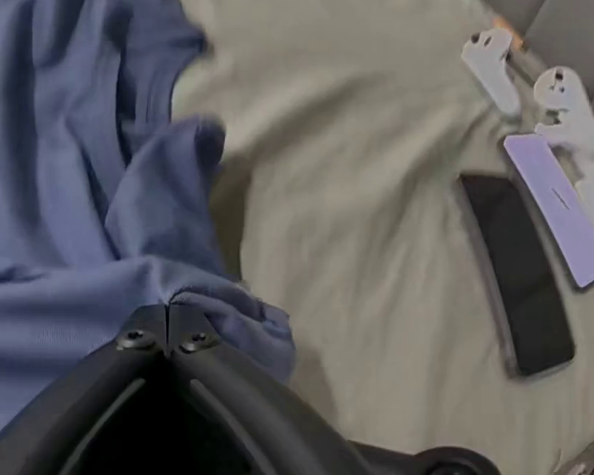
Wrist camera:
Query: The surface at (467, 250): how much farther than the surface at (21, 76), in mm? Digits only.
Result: 79
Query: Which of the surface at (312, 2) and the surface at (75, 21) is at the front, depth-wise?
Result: surface at (75, 21)
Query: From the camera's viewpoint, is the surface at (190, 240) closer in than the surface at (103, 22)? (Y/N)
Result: Y.
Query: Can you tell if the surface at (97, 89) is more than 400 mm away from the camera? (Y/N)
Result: N.
